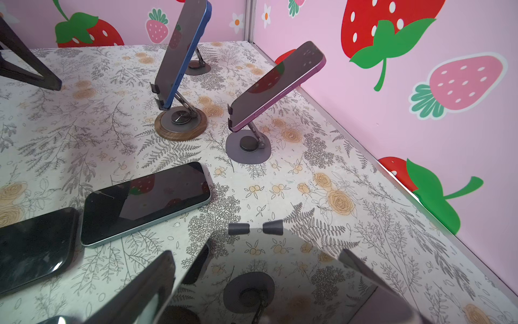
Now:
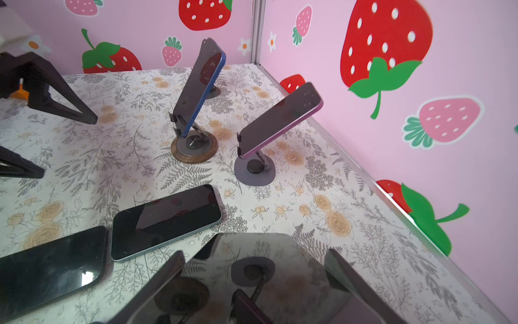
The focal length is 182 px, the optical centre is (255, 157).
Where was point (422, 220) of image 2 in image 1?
[428, 198]
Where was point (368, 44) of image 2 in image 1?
[373, 5]
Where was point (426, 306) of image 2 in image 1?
[437, 286]
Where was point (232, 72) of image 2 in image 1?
[224, 49]
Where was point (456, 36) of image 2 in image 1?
out of view
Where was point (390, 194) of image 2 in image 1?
[393, 173]
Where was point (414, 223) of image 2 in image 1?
[419, 202]
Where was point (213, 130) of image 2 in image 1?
[202, 106]
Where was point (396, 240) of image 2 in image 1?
[403, 218]
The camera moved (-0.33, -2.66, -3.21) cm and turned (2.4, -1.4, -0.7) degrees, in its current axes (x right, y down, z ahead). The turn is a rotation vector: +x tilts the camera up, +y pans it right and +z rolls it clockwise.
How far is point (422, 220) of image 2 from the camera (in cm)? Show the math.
Same point in image 1: (428, 198)
Lens distortion: small
Without the rotation = (428, 198) rotated by (-2.4, 1.4, 0.7) degrees = (438, 209)
Shift in x = 438 - 422 = 16 px
Pixels from centre = 438 - 255 = 183 px
Depth = (focal length · move right - pixels from centre · move ahead) / shift = (182 · (-0.33) - 183 · (-3.21)) / 16 = (-60.06 - (-587.43)) / 16 = 527.37 / 16 = 33.0 cm
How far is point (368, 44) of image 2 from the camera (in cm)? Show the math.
Same point in image 1: (373, 5)
Lens distortion: small, but non-square pixels can throw off triangulation
Depth by eye ≈ 36.1 cm
